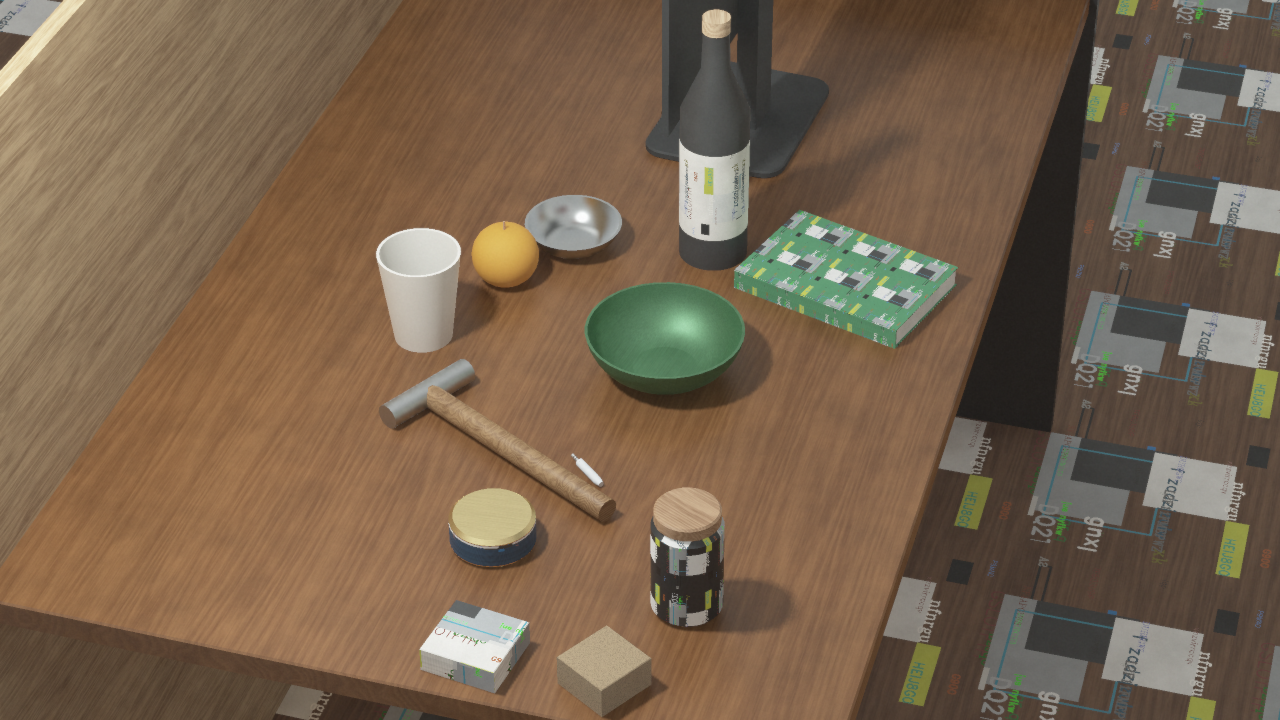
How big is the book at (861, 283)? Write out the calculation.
True span ~ 20.6 cm
Edges: (759, 247), (931, 309)
Apparent span = sqrt((931 - 759)**2 + (309 - 247)**2) = 183 px
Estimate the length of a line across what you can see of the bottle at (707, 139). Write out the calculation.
True span ~ 7.4 cm
Edges: (680, 139), (749, 141)
Apparent span = sqrt((749 - 680)**2 + (141 - 139)**2) = 69 px
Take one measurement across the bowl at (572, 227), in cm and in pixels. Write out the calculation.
True span ~ 10.6 cm
Edges: (525, 227), (620, 227)
Apparent span = 620 - 525 = 95 px
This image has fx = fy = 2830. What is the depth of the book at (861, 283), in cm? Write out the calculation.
Distance from the camera = focal length * true span / apparent span = 2830 * 20.6 / 183 = 318.6 cm
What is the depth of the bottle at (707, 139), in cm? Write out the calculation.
Distance from the camera = focal length * true span / apparent span = 2830 * 7.4 / 69 = 303.5 cm
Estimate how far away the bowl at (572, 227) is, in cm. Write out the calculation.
Distance from the camera = focal length * true span / apparent span = 2830 * 10.6 / 95 = 315.8 cm
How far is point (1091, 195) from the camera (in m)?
4.504
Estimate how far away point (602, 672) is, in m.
2.571
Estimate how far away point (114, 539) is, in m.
2.771
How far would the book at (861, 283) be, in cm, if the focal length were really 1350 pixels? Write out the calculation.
Distance from the camera = focal length * true span / apparent span = 1350 * 20.6 / 183 = 152.0 cm
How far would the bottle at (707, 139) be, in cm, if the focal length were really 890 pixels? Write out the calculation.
Distance from the camera = focal length * true span / apparent span = 890 * 7.4 / 69 = 95.4 cm
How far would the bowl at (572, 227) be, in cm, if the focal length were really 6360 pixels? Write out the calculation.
Distance from the camera = focal length * true span / apparent span = 6360 * 10.6 / 95 = 709.6 cm
